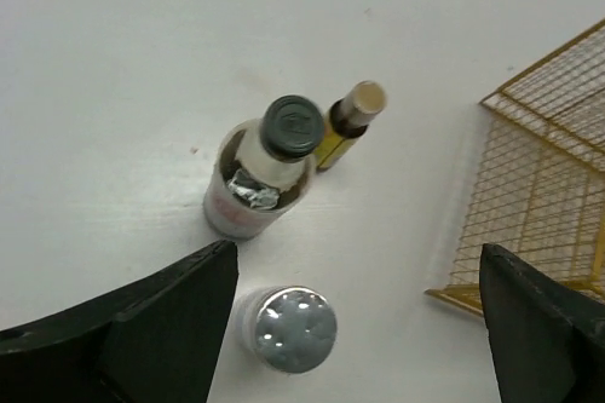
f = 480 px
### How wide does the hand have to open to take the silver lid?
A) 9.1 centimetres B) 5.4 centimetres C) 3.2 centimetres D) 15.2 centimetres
B) 5.4 centimetres

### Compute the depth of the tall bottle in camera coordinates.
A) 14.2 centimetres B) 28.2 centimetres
B) 28.2 centimetres

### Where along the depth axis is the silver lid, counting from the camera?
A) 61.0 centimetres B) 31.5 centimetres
B) 31.5 centimetres

